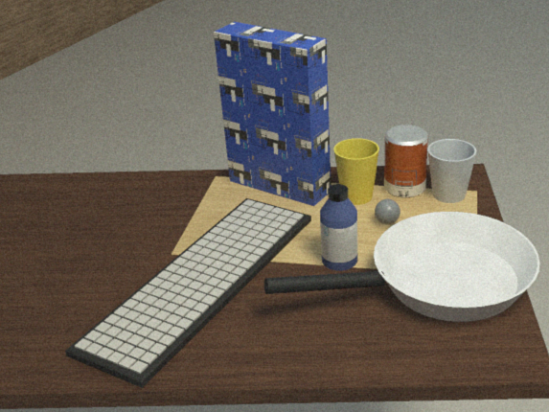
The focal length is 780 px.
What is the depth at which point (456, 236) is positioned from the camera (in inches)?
48.07

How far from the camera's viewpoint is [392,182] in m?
1.34

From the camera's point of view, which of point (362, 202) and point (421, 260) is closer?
point (421, 260)

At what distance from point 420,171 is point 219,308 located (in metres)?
0.44

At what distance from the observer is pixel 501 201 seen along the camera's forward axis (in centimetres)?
278.8

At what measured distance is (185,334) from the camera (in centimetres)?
106.5

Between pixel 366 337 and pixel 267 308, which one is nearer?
pixel 366 337

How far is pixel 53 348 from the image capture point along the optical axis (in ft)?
3.56

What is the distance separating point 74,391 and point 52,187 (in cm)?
55.2

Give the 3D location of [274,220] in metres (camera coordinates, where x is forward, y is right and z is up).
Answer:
(1.291, 0.000, -0.025)

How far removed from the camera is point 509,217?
2699 millimetres

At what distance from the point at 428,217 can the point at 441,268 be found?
9.5cm

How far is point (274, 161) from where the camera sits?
1.35 metres

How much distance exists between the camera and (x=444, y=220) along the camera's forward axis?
1.22m

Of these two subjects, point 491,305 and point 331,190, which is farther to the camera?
point 331,190

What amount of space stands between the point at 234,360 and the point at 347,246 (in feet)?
0.83

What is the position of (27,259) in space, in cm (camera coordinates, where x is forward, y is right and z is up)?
(127.2, -39.2, -8.5)

